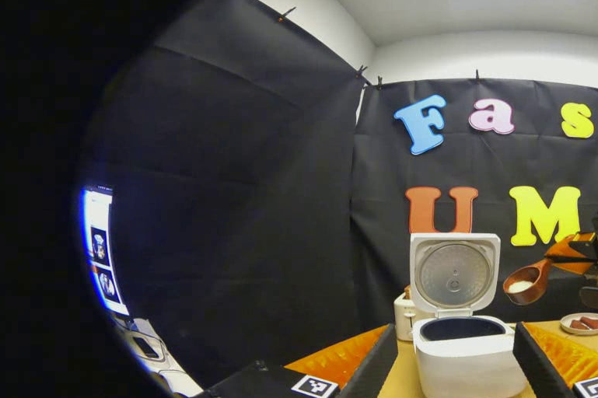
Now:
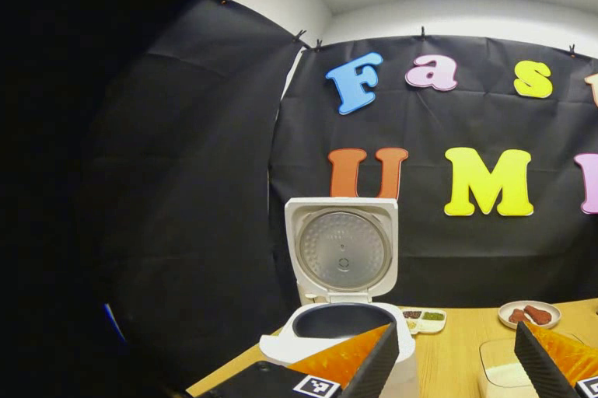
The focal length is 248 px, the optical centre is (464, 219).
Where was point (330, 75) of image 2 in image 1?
[399, 115]
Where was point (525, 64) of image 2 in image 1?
[569, 106]
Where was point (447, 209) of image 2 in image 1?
[513, 240]
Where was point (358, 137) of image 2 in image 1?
[431, 176]
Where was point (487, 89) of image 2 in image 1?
[539, 131]
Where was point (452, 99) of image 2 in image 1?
[512, 142]
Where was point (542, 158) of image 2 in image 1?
[589, 192]
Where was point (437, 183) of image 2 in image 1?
[504, 218]
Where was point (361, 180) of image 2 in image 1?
[437, 216]
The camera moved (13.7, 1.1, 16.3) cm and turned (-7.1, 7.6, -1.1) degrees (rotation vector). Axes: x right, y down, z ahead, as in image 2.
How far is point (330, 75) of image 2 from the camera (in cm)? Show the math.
Match in image 1: (399, 115)
Lens distortion: too large to triangulate
Estimated depth ≈ 81.2 cm
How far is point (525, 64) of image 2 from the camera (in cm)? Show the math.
Match in image 1: (569, 106)
Lens distortion: too large to triangulate
Estimated depth ≈ 88.3 cm
